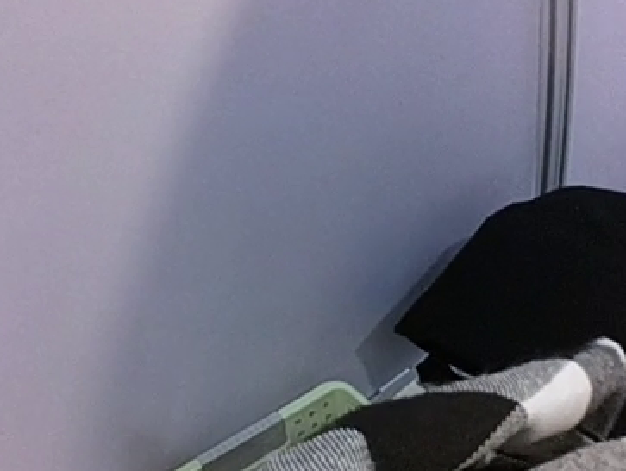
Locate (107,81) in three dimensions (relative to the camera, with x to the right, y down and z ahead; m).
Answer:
(-0.118, -0.088, 0.316)

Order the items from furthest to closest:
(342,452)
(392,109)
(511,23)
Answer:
1. (511,23)
2. (392,109)
3. (342,452)

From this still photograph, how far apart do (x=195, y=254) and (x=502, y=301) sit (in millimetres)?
227

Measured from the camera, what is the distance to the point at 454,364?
42.4 centimetres

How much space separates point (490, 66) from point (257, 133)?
274 mm

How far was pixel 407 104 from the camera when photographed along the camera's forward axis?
0.484 m

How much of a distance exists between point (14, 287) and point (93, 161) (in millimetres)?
89

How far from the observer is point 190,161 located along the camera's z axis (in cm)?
37.1

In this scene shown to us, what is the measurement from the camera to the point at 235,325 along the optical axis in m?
0.445

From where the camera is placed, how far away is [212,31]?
0.347 meters

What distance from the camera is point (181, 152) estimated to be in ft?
1.196

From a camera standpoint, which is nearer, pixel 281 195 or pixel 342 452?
pixel 342 452

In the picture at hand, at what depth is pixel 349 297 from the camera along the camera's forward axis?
523 mm

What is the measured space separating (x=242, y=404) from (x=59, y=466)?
0.164 metres

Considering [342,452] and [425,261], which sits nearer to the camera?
[342,452]

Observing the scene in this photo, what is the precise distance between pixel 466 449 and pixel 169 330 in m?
0.333

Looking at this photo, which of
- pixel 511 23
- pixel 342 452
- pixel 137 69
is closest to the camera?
pixel 342 452

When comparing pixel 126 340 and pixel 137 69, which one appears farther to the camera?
pixel 126 340

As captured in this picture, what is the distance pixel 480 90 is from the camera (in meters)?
0.544

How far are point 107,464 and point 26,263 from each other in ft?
0.591

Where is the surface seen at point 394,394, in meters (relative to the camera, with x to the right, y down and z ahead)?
(0.085, 0.166, 0.597)

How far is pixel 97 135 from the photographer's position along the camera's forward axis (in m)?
0.323

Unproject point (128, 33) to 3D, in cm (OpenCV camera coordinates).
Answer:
(-10.6, -11.6, 31.3)
